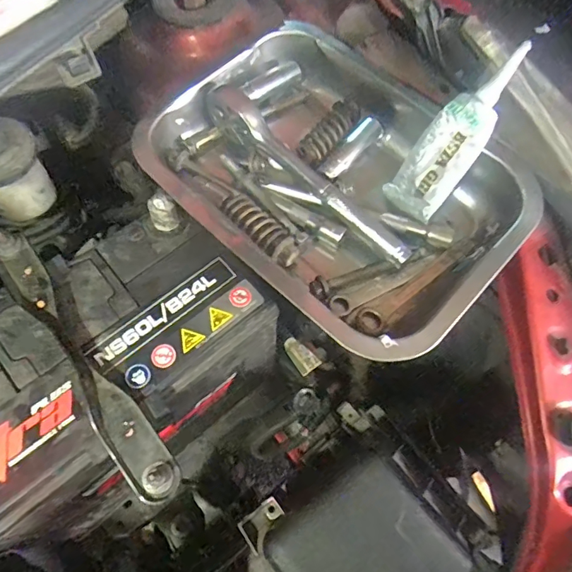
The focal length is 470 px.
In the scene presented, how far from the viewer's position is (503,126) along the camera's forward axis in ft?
1.133

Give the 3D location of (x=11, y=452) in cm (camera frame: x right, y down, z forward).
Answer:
(-15.7, 9.5, 26.7)

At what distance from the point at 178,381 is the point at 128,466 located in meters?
0.057

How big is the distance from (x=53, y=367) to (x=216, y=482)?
13.40 inches

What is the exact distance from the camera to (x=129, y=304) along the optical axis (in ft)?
1.008

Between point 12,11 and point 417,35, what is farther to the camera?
point 417,35

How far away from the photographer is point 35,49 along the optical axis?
0.882ft

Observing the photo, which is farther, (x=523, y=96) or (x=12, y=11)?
(x=523, y=96)

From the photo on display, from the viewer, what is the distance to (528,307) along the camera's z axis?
1.116 feet

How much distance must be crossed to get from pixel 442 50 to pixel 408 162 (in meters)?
0.104

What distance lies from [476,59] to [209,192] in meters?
0.227

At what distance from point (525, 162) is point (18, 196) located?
0.363m

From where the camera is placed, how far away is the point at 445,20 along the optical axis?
37.0cm

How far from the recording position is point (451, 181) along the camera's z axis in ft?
1.070

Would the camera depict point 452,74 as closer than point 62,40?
No

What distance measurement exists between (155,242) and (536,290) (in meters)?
0.278

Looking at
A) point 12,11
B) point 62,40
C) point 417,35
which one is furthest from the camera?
point 417,35

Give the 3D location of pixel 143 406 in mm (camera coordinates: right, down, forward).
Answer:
(-85, 72, 279)

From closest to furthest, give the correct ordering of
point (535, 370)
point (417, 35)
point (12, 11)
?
1. point (12, 11)
2. point (535, 370)
3. point (417, 35)

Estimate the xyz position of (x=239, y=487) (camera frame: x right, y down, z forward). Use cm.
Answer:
(-5.7, 24.5, 57.1)

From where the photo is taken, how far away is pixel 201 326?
301 mm

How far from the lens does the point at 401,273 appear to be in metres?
0.329

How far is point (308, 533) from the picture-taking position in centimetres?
27.3
